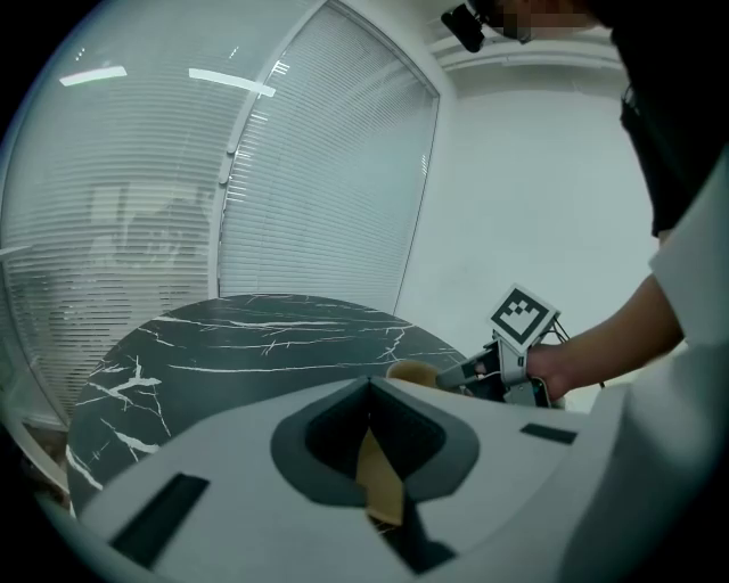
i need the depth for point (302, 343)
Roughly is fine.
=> 0.35 meters
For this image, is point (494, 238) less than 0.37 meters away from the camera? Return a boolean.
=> false
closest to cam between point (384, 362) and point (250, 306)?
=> point (384, 362)
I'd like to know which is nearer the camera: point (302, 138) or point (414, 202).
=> point (302, 138)
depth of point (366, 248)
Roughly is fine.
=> 0.91 meters
